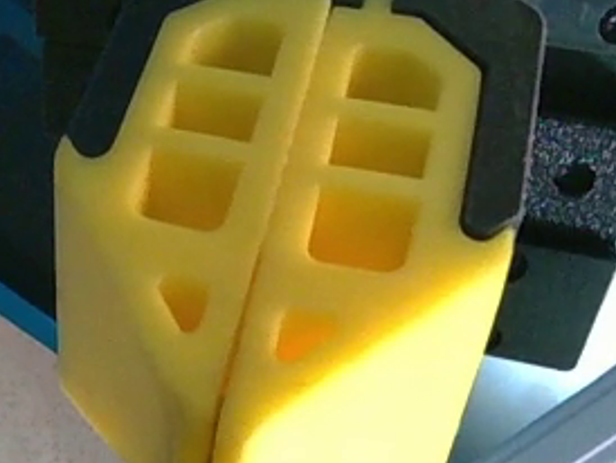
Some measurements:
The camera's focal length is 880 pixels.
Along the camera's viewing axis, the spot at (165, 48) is 106 mm out.
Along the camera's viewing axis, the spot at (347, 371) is 82 mm out.
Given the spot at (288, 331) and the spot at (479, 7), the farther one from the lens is the spot at (479, 7).
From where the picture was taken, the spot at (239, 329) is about 84 mm away.
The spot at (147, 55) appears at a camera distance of 106 mm.
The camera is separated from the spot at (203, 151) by 96 mm.
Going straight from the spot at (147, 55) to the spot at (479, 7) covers 42 mm.
